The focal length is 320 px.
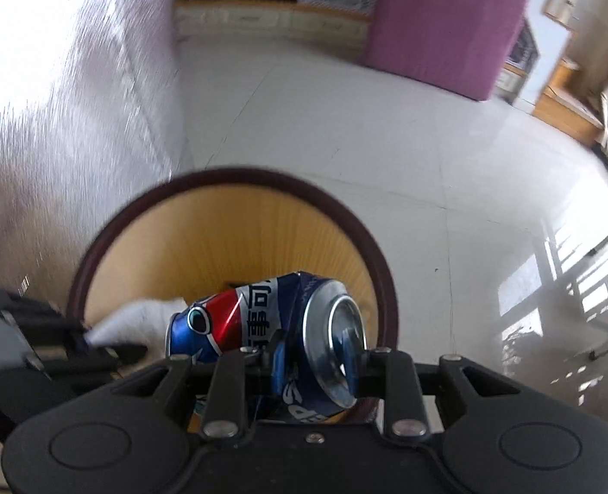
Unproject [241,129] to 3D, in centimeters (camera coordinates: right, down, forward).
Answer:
(-23.0, -43.0, 111.0)

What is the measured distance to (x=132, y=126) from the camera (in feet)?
1.148

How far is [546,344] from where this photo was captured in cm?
73.9

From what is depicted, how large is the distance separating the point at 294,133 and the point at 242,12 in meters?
1.109

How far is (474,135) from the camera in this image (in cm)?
125.9

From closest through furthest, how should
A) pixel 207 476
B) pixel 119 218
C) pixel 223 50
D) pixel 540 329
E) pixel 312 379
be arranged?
pixel 207 476 < pixel 312 379 < pixel 119 218 < pixel 540 329 < pixel 223 50

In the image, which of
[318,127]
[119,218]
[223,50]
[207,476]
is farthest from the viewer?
[223,50]

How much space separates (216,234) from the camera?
12.90 inches

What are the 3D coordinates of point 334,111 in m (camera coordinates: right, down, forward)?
(0.119, -0.549, 1.218)

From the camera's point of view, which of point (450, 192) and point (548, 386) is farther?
point (450, 192)

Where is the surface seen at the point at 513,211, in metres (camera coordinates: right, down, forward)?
(0.784, -0.140, 1.021)

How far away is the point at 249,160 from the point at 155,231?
78.9cm

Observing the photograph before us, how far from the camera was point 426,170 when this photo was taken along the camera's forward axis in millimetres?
1078

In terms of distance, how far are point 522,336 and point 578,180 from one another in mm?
1167

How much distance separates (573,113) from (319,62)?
5.367 feet

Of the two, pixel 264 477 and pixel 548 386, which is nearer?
pixel 264 477

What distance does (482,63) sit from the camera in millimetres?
1258

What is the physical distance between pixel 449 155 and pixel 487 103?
0.744 m

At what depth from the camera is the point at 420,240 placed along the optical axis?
904mm

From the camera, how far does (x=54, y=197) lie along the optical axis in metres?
0.252

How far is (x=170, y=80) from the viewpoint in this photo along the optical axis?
0.425 m

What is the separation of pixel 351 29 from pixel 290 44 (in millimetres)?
360

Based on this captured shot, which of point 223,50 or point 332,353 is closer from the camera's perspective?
point 332,353
